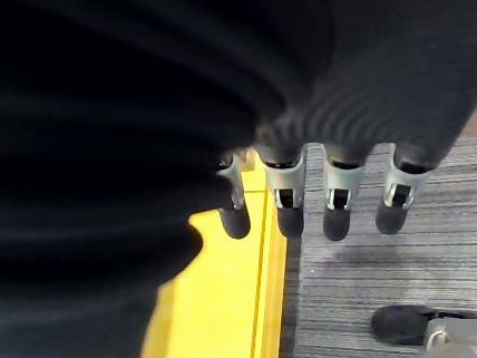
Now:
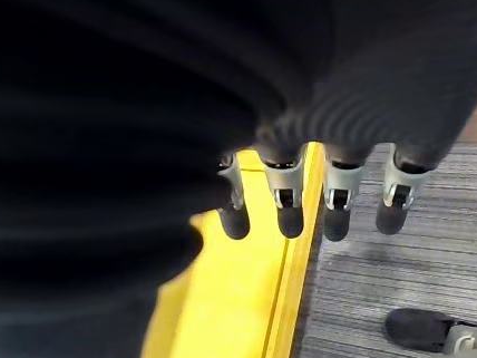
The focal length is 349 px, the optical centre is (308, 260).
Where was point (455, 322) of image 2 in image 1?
[436, 315]
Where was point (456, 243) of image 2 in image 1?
[430, 236]
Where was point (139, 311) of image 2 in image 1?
on the gripper
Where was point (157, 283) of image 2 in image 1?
on the gripper
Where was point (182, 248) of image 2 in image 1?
on the gripper
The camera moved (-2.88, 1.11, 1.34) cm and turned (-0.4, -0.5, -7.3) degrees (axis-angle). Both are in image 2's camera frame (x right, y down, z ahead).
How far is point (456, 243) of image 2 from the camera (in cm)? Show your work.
In image 1: (430, 236)
Lens distortion: small
With the camera's turn undone = (430, 236) rotated by (0.4, 0.5, 7.3) degrees = (436, 249)
Parallax in x = 436 − 456 = -20 px
Pixels from centre = 436 − 308 = 128 px
Depth = (focal length × move right − pixels from centre × move ahead) ÷ parallax = (349 × (-2.88) − 128 × 1.34) ÷ (-20) = (-1005.12 − 171.52) ÷ (-20) = -1176.64 ÷ (-20) = 58.8 cm
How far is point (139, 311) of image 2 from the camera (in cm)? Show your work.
In image 1: it moves with the camera, so can't triangulate
Estimated depth ≈ 7.4 cm
